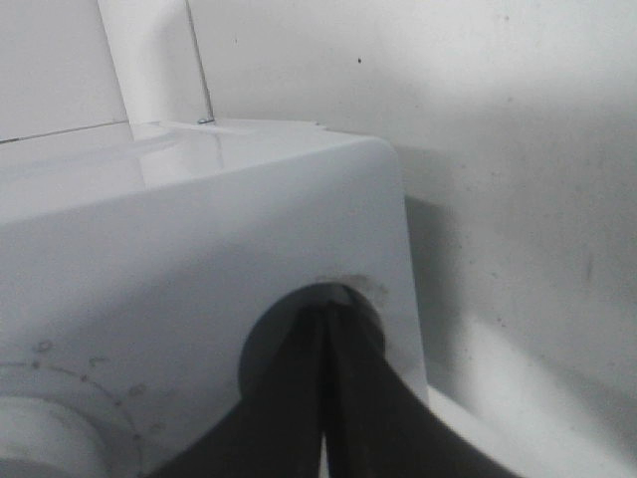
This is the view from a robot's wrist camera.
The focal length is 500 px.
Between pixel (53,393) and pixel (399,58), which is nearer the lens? Pixel (53,393).
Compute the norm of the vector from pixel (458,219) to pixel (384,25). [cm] About 5.7 centimetres.
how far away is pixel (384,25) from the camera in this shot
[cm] About 13.7 centimetres.
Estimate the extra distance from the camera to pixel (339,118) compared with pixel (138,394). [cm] About 8.2 centimetres.
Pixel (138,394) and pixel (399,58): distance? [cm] About 10.3 centimetres.
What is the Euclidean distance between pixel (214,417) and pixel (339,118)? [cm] About 10.9 centimetres.
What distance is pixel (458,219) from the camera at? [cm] About 12.7 centimetres.
